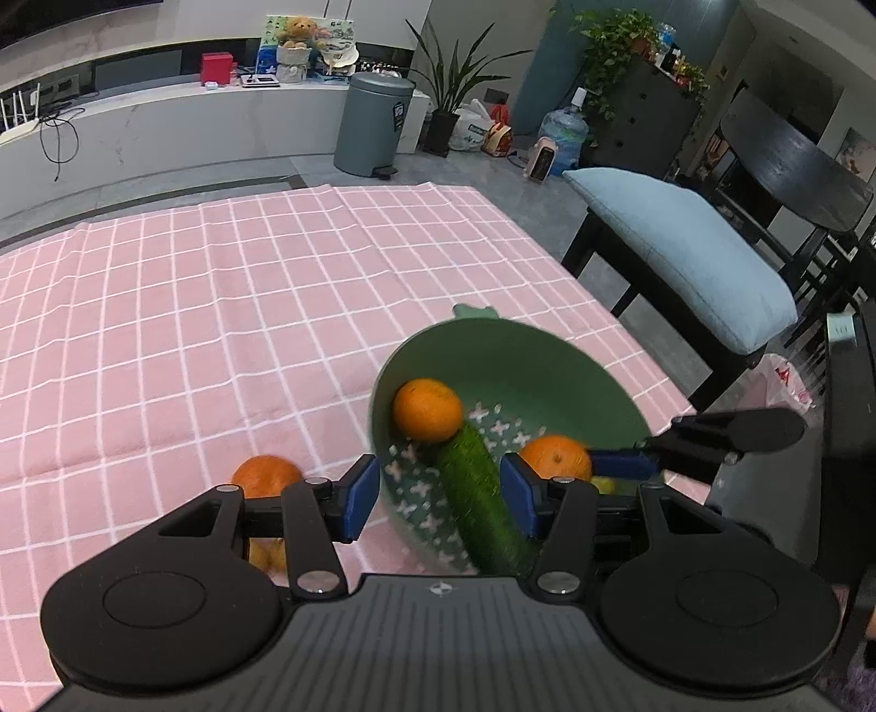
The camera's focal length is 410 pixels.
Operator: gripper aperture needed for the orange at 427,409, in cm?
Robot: 4.4 centimeters
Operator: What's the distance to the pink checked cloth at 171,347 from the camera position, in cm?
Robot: 28.6 centimeters
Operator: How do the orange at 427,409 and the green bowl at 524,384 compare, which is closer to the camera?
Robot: the orange
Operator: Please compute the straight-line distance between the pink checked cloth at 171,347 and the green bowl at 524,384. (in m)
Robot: 0.293 meters
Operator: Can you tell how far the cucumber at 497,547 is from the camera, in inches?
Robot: 6.8 inches
